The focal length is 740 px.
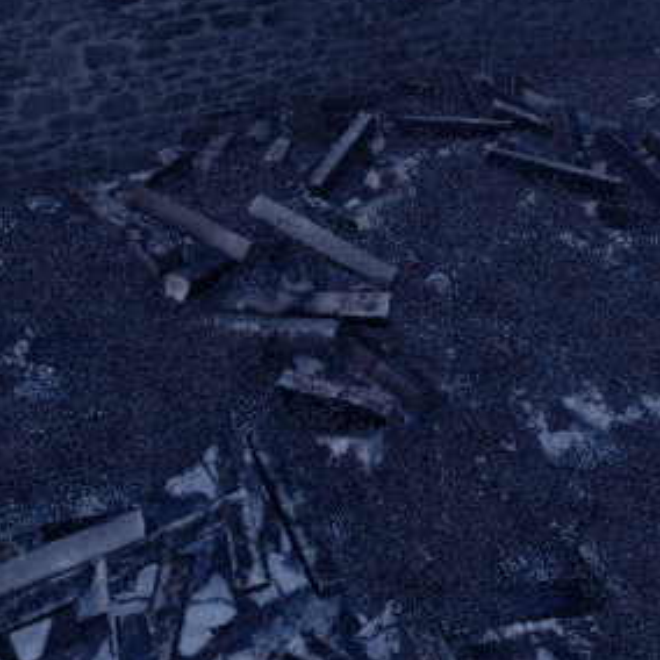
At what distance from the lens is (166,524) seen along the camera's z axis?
565 cm

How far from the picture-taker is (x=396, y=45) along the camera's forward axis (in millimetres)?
7948

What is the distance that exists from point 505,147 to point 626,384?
313cm

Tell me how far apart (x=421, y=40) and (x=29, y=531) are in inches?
236

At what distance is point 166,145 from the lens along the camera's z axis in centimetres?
769

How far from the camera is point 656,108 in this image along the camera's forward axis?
8.97 metres

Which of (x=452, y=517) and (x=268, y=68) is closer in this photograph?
(x=452, y=517)

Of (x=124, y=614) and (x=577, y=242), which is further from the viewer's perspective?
(x=577, y=242)

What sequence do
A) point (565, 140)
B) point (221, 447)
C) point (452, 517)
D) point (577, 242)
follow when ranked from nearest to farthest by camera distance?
point (452, 517) → point (221, 447) → point (577, 242) → point (565, 140)

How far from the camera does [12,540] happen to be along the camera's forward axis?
5377mm

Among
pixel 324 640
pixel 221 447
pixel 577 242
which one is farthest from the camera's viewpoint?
pixel 577 242

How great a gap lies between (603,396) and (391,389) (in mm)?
1973

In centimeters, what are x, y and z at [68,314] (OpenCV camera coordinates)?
(-210, -20, 664)

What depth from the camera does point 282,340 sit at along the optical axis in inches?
246

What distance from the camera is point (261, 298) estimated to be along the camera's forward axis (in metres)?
6.60

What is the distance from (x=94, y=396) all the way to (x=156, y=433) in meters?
0.56

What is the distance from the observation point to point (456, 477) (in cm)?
580

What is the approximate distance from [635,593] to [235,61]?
578 centimetres

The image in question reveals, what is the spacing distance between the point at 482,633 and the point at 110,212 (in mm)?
4644

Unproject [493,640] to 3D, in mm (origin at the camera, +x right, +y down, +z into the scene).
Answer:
(1153, 2035, 5310)

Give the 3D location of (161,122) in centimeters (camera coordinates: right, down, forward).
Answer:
(-162, -210, 744)

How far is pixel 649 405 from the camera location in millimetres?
6579

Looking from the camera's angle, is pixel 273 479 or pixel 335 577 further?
pixel 273 479
